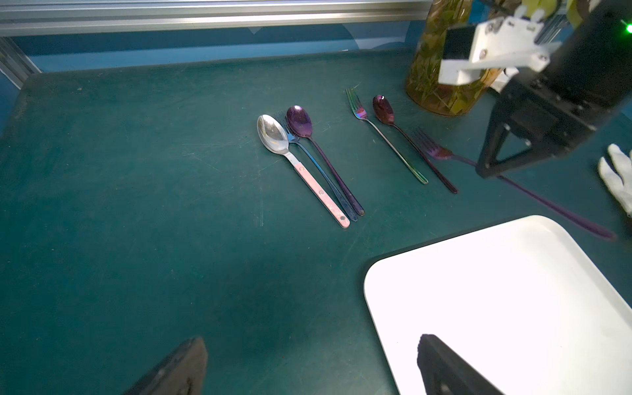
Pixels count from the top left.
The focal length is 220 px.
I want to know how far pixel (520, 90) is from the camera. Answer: 18.0 cm.
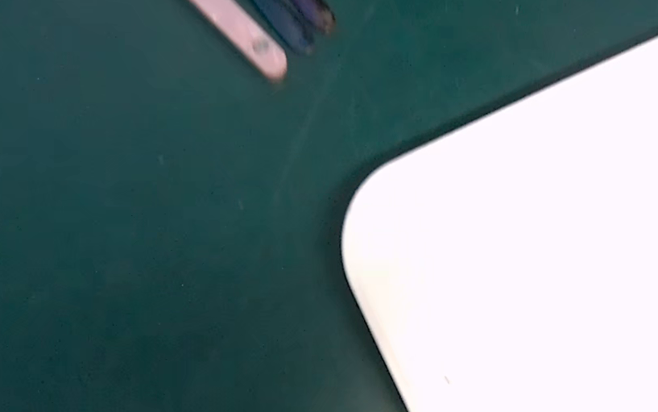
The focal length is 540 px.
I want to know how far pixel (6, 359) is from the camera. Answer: 21.1 cm.
